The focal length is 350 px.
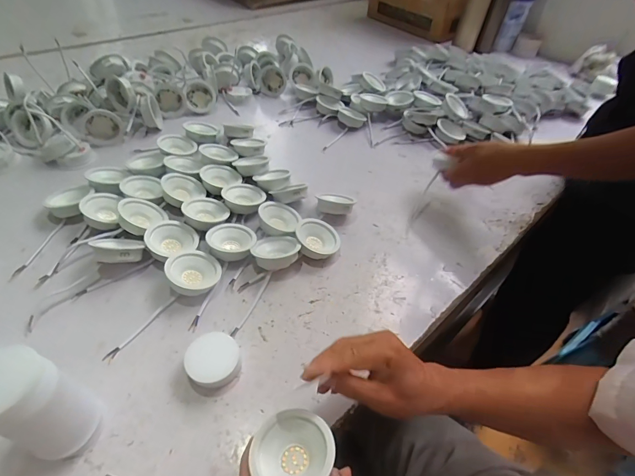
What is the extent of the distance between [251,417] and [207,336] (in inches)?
4.02

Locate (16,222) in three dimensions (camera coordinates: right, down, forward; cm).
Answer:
(-47.1, -2.5, 55.3)

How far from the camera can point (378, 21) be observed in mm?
1447

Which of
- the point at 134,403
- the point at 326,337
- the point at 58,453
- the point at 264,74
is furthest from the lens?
the point at 264,74

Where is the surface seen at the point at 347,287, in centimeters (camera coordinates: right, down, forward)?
(4.3, 7.1, 51.0)

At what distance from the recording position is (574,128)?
94.5 cm

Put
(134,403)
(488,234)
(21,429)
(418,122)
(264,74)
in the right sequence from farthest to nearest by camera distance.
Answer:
1. (264,74)
2. (418,122)
3. (488,234)
4. (134,403)
5. (21,429)

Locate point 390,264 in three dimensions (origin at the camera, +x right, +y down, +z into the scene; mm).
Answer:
(112, 41, 544)

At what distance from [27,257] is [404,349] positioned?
1.741ft

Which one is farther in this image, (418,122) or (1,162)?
(418,122)

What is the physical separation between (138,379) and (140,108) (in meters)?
0.56

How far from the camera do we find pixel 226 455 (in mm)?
356

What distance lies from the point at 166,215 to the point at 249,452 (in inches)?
15.02

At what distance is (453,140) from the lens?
793 millimetres

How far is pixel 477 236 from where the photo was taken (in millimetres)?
610

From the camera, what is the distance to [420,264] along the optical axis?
0.55m

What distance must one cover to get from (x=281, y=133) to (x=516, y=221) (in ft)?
1.69

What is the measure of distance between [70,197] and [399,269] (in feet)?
1.75

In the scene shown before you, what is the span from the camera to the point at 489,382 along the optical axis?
1.167 feet

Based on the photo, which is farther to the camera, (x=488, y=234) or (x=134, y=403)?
(x=488, y=234)

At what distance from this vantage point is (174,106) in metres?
0.81

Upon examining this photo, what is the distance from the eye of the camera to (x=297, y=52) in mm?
985

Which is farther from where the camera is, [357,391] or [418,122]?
[418,122]
